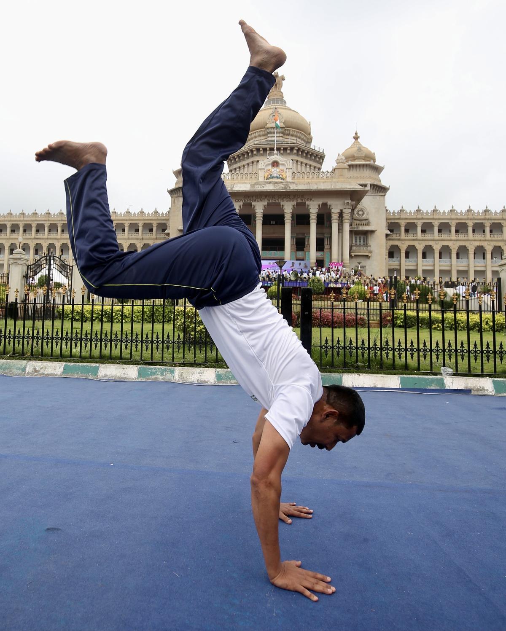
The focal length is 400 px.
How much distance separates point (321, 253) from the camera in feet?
109

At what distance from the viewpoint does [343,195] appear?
29.4 m

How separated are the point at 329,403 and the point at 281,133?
39.3m

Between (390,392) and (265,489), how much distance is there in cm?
395

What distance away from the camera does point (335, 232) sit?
29641mm

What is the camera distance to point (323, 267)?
26109 mm

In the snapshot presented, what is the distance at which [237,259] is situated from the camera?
146 cm

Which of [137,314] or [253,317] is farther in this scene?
[137,314]

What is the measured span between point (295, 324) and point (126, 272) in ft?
28.9

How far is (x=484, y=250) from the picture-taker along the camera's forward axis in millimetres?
43531

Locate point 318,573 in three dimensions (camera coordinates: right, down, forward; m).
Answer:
(0.22, 0.85, 1.34)

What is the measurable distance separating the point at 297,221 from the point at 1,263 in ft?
129

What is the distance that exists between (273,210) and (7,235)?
36.8m

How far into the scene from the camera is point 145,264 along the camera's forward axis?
1505 mm

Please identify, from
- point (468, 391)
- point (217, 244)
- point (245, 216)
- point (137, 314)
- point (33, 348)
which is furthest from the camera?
point (245, 216)

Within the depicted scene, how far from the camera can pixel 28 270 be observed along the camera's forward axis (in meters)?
10.6

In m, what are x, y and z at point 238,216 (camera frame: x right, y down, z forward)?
(-0.06, -0.42, 1.73)

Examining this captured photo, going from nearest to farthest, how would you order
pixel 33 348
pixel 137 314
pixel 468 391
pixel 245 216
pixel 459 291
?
pixel 468 391 < pixel 33 348 < pixel 137 314 < pixel 459 291 < pixel 245 216

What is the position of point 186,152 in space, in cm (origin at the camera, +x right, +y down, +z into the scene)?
(-28, -68, 168)

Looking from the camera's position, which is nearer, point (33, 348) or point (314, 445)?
point (314, 445)

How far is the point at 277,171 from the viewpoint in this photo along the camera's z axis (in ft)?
97.9

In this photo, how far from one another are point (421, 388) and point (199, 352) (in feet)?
11.6

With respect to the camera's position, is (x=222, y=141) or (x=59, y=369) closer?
(x=222, y=141)
